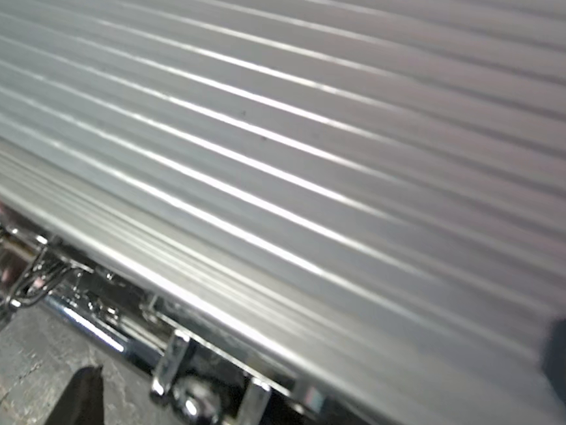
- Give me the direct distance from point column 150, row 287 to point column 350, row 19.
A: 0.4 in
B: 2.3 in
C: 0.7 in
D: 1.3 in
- B: 2.3 in
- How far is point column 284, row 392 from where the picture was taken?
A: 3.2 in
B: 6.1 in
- A: 3.2 in
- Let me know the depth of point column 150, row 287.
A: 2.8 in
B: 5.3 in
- A: 2.8 in
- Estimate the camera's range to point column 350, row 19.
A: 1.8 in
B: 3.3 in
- B: 3.3 in
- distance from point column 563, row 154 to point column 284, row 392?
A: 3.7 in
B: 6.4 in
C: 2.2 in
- C: 2.2 in
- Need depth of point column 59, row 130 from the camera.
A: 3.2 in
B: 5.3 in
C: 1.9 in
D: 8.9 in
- A: 3.2 in
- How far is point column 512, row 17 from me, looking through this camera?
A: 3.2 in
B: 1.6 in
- A: 3.2 in
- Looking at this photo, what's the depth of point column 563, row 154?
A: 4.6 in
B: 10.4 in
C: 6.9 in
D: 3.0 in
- D: 3.0 in
